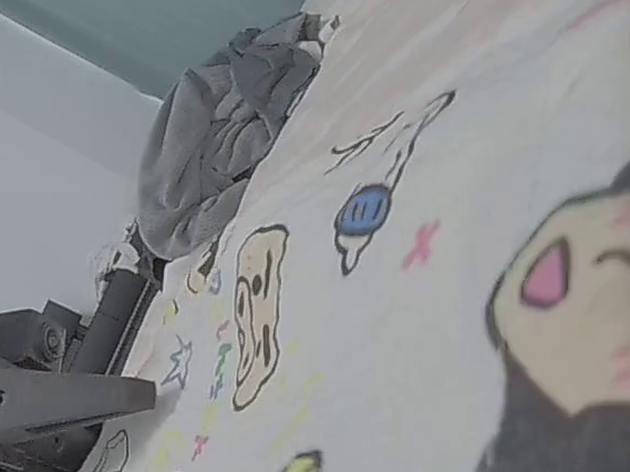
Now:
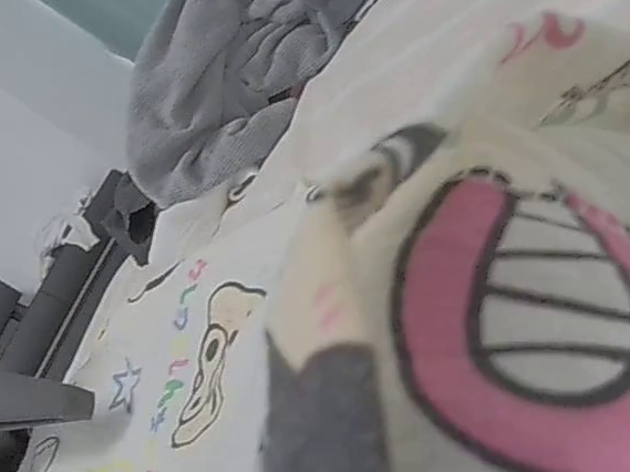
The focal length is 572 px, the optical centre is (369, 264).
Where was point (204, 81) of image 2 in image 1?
[187, 171]
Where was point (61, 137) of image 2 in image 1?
[103, 174]
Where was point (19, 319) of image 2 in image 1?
[81, 338]
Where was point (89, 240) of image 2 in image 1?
[136, 265]
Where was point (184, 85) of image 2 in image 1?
[173, 176]
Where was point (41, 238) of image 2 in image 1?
[94, 264]
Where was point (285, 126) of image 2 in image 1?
[241, 201]
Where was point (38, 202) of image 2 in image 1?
[87, 233]
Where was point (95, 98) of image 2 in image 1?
[130, 135]
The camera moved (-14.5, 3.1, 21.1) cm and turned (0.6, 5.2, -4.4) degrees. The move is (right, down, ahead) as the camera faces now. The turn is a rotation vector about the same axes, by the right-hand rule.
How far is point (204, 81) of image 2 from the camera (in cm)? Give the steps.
In image 1: (187, 171)
Lens distortion: too large to triangulate
Estimated depth ≈ 48.1 cm
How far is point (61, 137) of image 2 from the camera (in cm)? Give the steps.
In image 1: (103, 174)
Lens distortion: too large to triangulate
Estimated depth ≈ 217.0 cm
